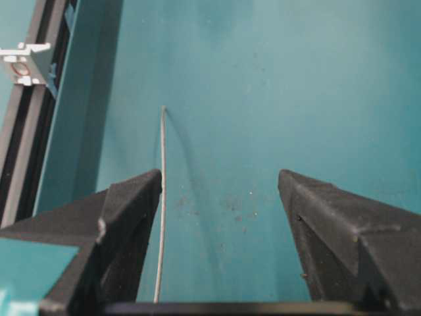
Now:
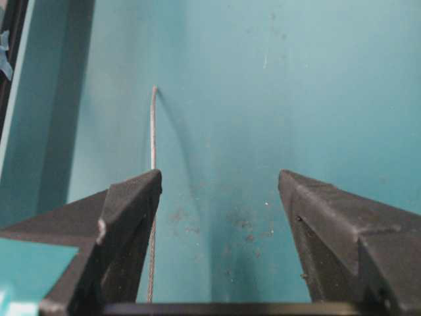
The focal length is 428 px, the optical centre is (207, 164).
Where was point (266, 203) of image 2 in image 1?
[251, 193]
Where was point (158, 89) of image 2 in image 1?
[166, 108]
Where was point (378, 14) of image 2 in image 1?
[336, 53]
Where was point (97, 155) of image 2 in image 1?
[118, 157]
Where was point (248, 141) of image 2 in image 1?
[236, 147]
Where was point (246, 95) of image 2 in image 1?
[234, 113]
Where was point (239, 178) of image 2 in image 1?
[229, 174]
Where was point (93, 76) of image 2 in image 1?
[116, 99]
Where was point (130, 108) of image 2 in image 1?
[144, 122]
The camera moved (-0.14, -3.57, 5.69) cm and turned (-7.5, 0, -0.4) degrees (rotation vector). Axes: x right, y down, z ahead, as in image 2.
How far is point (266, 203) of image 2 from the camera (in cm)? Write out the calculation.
Match in image 1: (251, 193)
Lens distortion: small
With the camera's turn undone = (251, 193) rotated by (7.5, 0, 0.4) degrees = (251, 137)
Shift in y = 137 - 203 = -66 px
Pixels from centre = 137 - 164 = -27 px
Depth = (focal length * move down - pixels from centre * move ahead) / shift = (428 * (-3.57) - (-27) * 5.69) / (-66) = (-1527.96 - (-153.63)) / (-66) = -1374.33 / (-66) = 20.8 cm
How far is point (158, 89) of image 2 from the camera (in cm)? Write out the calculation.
Match in image 1: (166, 108)
Lens distortion: small
With the camera's turn undone = (166, 108) rotated by (7.5, 0, 0.4) degrees = (166, 49)
Shift in y = 49 - 89 = -40 px
Pixels from centre = 49 - 164 = -115 px
Depth = (focal length * move down - pixels from centre * move ahead) / shift = (428 * (-3.57) - (-115) * 5.69) / (-40) = (-1527.96 - (-654.35)) / (-40) = -873.61 / (-40) = 21.8 cm
